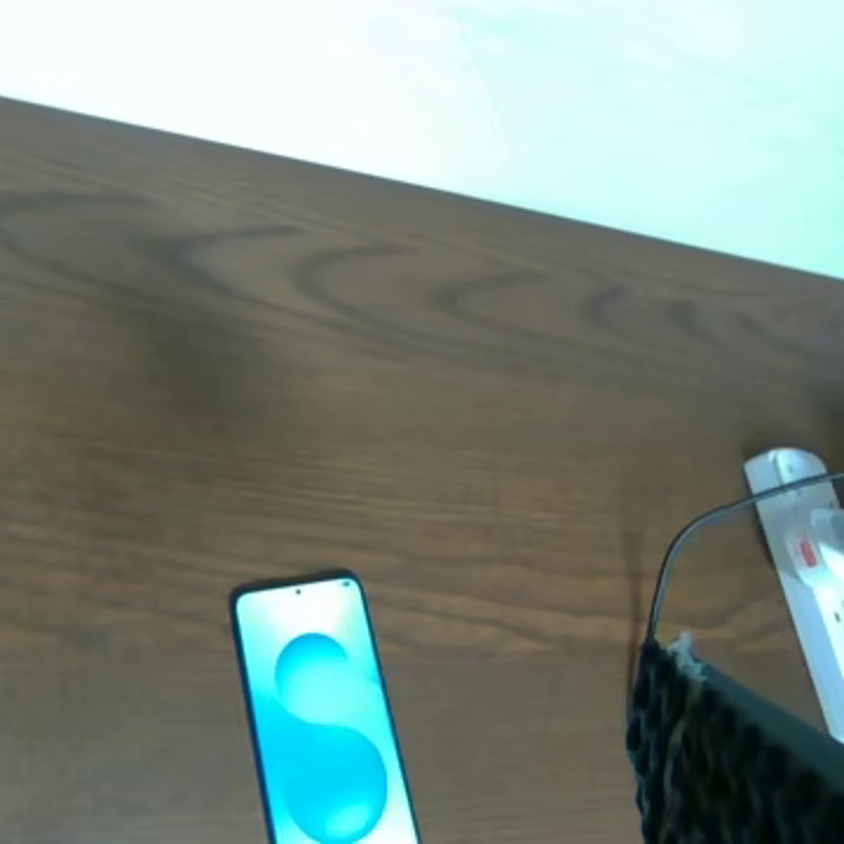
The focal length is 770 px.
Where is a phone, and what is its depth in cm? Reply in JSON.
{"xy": [336, 793], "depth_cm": 38.0}
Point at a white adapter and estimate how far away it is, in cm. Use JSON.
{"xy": [826, 573], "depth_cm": 50.5}
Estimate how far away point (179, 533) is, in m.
0.417
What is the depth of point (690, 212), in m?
0.647
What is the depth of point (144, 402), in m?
0.443
